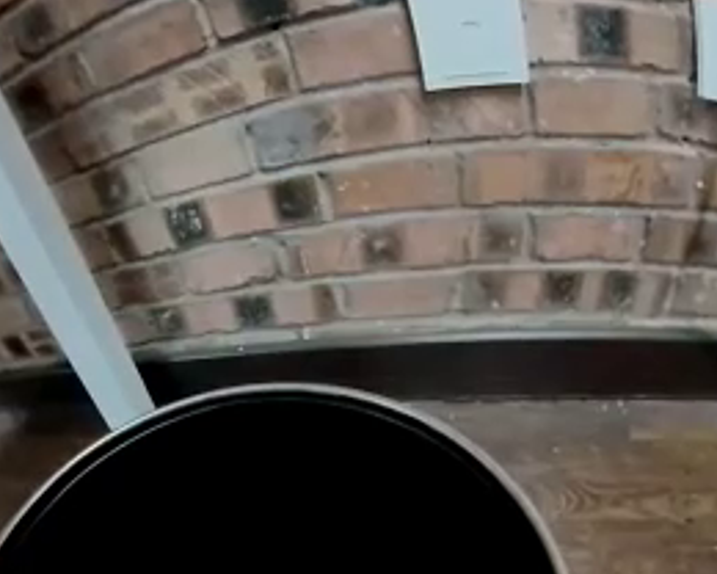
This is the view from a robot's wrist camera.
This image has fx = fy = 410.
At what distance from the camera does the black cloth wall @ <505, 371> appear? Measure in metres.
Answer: There isn't a black cloth wall in this view.
How far away does the spot at <169, 106> sit from the point where this was shot? Measure in metres.
Answer: Close to 0.356 meters.
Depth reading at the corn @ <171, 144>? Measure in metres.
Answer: No corn in view, so I can't say.
closer one? the brick wall @ <442, 213> / the spot at <95, 423>
Answer: The nearer one is the brick wall @ <442, 213>.
Guess how far the spot at <271, 318> is from the lens. Measure in metres.
Answer: Around 0.463 meters.
